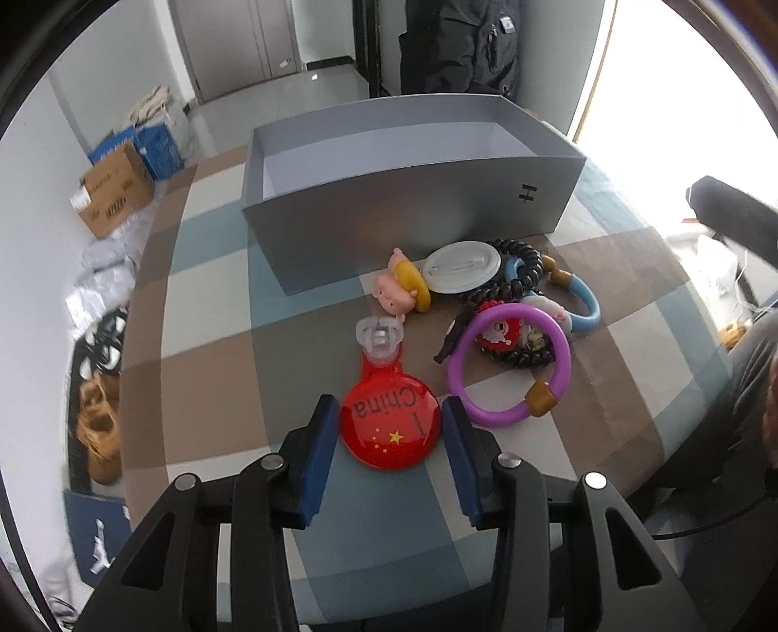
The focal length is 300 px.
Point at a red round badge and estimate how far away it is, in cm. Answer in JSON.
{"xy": [389, 426], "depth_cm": 10.6}
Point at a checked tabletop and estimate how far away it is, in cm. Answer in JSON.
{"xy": [214, 370], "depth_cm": 13.7}
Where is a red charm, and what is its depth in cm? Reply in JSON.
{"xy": [499, 336], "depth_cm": 12.4}
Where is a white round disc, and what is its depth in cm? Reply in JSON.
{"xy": [460, 268], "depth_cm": 14.1}
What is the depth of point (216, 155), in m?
0.24
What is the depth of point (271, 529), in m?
0.05
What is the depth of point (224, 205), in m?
0.20
